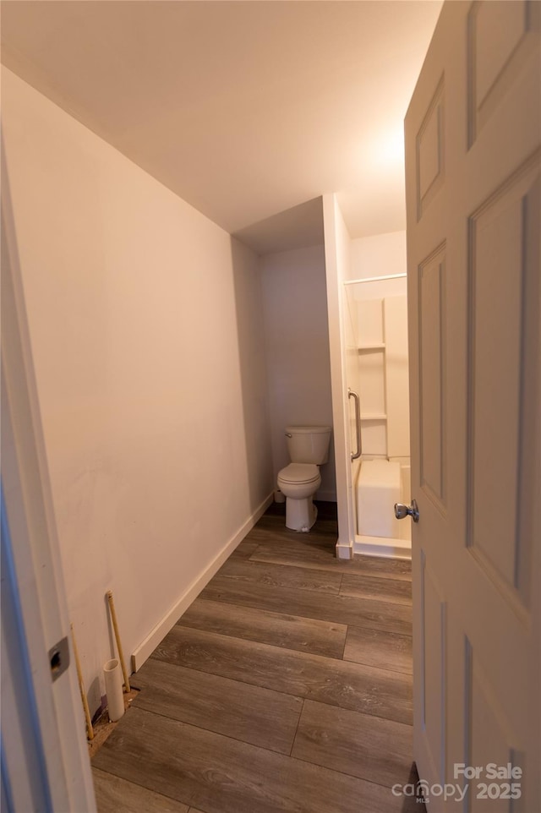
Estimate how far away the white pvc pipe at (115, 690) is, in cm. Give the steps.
Endpoints: (111, 659), (117, 721)
True span ≈ 25.8 cm
Apparent span = sqrt((117 - 111)^2 + (721 - 659)^2) = 62 px
Focal length ≈ 340 px
Depth = focal length * true span / apparent span = 340 * 25.8 / 62 = 141.5 cm
